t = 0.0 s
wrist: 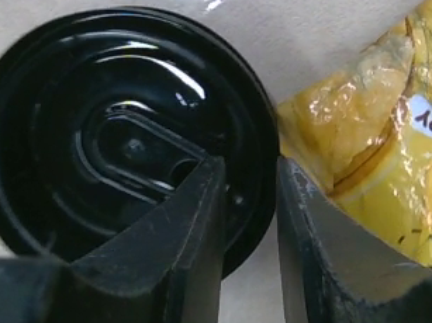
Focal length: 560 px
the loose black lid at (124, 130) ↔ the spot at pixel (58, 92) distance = 1 in.
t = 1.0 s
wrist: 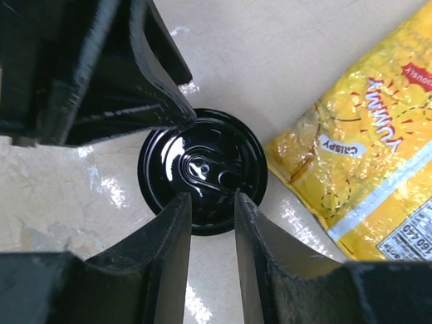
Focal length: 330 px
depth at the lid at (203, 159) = 9 in.
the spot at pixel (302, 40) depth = 10 in.
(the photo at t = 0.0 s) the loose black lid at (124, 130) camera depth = 7 in.
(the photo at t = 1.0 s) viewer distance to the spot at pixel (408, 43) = 9 in.
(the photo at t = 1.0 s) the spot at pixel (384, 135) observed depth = 9 in.
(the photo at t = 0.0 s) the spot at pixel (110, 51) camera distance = 6 in.
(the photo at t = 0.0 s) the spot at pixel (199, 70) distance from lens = 6 in.
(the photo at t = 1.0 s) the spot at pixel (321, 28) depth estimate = 10 in.
